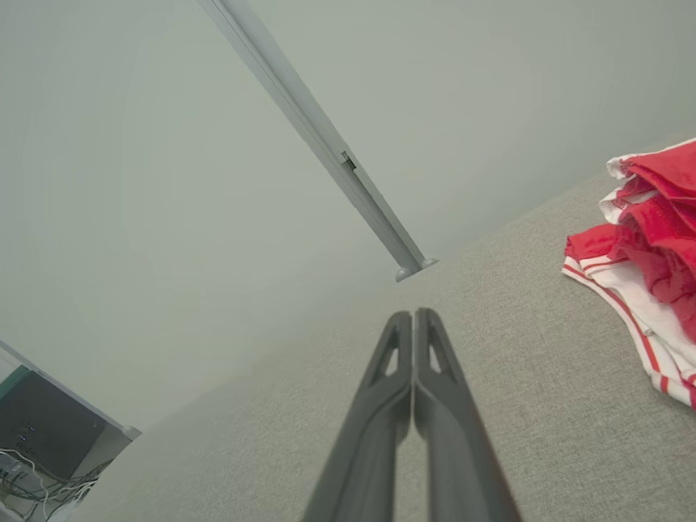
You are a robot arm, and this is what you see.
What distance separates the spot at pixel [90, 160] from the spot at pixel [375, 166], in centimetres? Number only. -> 55
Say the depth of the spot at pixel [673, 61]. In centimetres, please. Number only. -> 57
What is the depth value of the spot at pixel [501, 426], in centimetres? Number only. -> 23
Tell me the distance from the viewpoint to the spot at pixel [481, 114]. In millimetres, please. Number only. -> 665
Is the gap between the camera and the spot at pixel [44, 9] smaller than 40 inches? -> yes
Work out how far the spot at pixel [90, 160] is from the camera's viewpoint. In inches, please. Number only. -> 33
